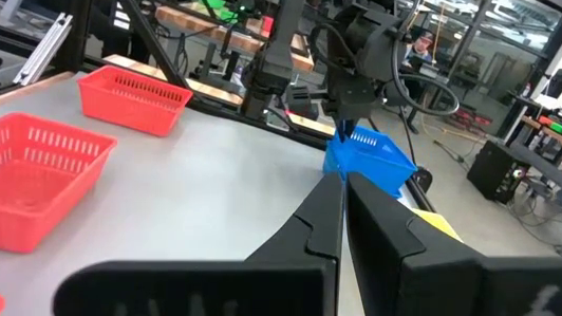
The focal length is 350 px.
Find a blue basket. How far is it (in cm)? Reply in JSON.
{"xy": [369, 162], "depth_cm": 59.0}
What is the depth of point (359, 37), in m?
0.424
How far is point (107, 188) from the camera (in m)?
0.406
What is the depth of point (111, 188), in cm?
40.8
